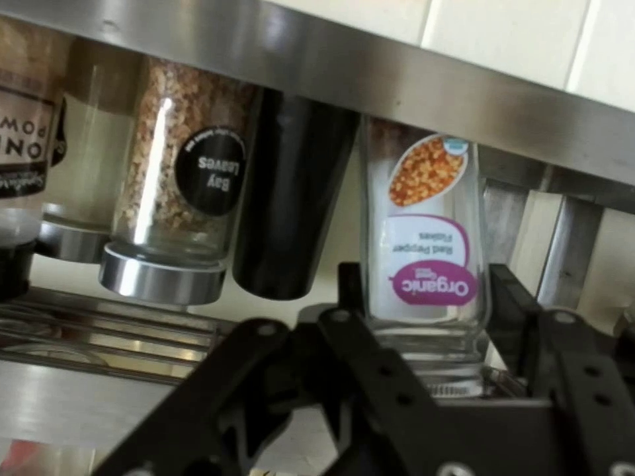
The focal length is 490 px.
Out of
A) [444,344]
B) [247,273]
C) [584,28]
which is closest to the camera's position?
[444,344]

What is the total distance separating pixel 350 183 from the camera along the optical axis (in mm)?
242

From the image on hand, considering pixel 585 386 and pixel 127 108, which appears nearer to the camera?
pixel 585 386

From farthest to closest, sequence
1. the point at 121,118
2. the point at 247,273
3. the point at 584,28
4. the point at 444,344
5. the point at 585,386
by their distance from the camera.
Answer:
1. the point at 584,28
2. the point at 247,273
3. the point at 121,118
4. the point at 444,344
5. the point at 585,386

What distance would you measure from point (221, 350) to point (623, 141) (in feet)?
0.500

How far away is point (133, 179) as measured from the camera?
0.169 meters

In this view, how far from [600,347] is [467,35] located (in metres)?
0.181

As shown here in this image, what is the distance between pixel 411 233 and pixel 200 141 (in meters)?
0.076

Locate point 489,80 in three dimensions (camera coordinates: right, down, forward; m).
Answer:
(0.056, -0.051, 0.157)

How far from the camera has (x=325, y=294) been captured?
249mm

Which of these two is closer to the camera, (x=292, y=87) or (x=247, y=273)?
(x=292, y=87)

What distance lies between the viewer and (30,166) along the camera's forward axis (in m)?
0.158

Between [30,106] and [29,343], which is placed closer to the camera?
[30,106]

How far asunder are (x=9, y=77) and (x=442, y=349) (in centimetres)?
15.3

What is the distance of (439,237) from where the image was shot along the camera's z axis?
0.491ft

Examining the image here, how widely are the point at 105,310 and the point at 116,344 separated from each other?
0.022m

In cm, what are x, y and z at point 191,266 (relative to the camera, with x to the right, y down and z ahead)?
(-4.5, 1.0, 17.3)

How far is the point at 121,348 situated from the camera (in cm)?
19.9

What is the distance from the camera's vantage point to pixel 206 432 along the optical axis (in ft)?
0.282

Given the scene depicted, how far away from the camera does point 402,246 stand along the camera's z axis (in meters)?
0.150

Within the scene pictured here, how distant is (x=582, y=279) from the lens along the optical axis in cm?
26.4

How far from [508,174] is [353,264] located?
132mm

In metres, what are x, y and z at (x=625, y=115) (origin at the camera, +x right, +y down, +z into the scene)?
(0.107, -0.043, 0.166)
